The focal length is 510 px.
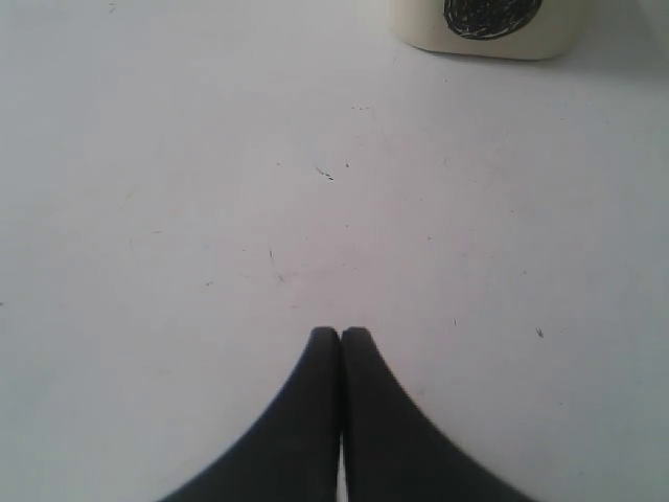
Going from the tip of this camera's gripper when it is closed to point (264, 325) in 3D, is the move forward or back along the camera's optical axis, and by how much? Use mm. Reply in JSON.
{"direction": "forward", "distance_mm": 122}

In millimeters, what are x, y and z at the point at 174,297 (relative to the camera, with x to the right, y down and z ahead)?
(-77, 34, 249)

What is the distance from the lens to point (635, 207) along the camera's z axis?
0.310m

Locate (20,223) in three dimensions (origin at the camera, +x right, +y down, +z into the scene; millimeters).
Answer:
(-164, -2, 273)

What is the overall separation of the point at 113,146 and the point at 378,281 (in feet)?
0.604

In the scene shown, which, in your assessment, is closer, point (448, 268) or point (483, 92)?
point (448, 268)

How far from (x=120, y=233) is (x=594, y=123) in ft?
1.038

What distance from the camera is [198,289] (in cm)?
25.3

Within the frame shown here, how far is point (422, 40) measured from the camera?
0.396m

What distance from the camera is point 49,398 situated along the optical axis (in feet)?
0.705

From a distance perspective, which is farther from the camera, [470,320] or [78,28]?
[78,28]

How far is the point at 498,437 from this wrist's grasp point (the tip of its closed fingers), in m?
0.128

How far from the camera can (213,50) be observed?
39.6cm

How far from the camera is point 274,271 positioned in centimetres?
26.2

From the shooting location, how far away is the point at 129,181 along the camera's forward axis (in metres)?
0.298

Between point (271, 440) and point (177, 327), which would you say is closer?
point (271, 440)

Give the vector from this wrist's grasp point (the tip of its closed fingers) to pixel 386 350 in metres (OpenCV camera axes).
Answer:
(0.023, 0.025, 0.117)

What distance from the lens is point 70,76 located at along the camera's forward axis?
0.363 m

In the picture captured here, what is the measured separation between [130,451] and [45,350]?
0.206 ft

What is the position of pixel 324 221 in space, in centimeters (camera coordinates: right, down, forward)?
(-0.5, -0.4, 28.7)

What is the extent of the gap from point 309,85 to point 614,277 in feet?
0.759

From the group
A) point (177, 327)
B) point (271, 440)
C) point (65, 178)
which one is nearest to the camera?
point (271, 440)

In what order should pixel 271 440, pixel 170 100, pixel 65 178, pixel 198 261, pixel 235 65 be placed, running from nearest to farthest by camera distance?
pixel 271 440 → pixel 198 261 → pixel 65 178 → pixel 170 100 → pixel 235 65

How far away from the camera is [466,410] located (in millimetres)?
221

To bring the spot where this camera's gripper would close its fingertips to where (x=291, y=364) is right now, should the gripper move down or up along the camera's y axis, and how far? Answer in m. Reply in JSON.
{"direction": "down", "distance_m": 0.029}

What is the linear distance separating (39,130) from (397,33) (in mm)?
267

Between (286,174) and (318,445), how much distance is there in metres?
0.248
